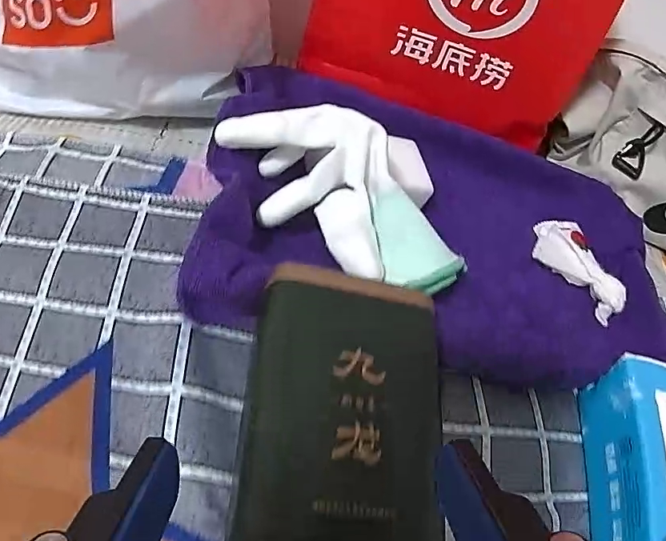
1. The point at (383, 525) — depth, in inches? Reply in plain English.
The depth is 6.1 in.
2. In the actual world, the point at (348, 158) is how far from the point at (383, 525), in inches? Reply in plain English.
They're about 7.7 in apart.
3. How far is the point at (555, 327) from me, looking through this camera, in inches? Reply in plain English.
Somewhere near 12.8 in.
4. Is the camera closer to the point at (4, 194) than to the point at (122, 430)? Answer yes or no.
no
